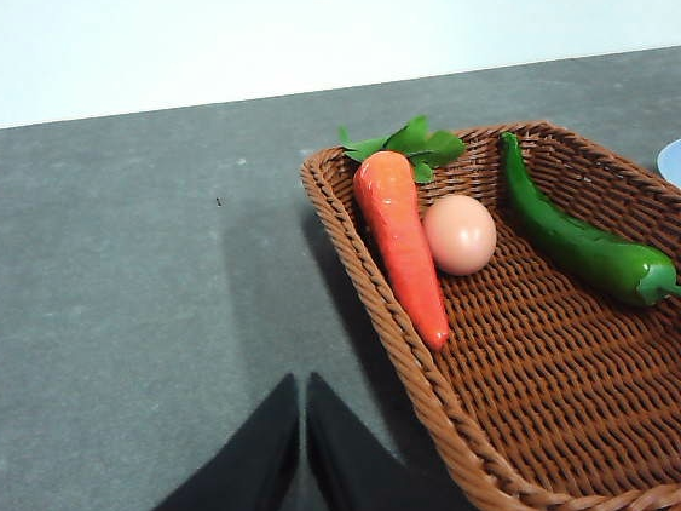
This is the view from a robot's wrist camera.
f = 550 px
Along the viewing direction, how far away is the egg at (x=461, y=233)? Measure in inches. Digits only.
12.7
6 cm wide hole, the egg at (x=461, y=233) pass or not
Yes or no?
yes
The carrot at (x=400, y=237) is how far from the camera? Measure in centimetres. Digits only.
31.9
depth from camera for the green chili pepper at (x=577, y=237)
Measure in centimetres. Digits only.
32.6
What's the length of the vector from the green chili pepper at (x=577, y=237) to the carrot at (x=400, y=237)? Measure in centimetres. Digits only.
10.5
